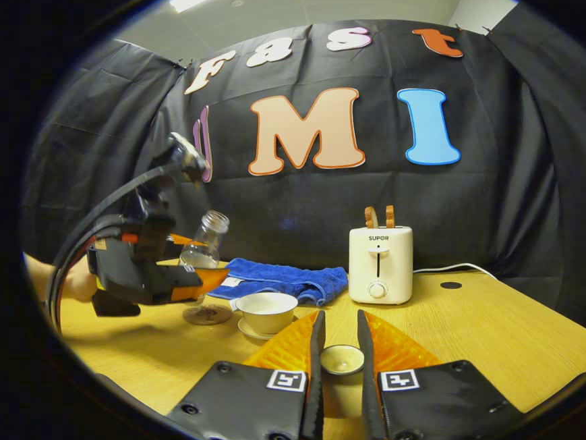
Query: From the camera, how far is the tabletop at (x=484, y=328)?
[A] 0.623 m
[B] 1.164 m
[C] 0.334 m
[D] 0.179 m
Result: D
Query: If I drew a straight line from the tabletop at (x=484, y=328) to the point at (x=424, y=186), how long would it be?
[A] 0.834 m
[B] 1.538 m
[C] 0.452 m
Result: C
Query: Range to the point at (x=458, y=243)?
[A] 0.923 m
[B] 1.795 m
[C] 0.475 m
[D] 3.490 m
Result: C
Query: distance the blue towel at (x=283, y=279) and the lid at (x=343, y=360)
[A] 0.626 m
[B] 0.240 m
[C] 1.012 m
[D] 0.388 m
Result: D
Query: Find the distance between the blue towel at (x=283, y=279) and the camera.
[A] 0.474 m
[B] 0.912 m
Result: A
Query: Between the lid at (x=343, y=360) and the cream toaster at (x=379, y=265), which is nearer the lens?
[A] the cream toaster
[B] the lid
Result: B
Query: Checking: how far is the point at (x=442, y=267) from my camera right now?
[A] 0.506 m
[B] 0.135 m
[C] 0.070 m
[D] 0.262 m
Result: A
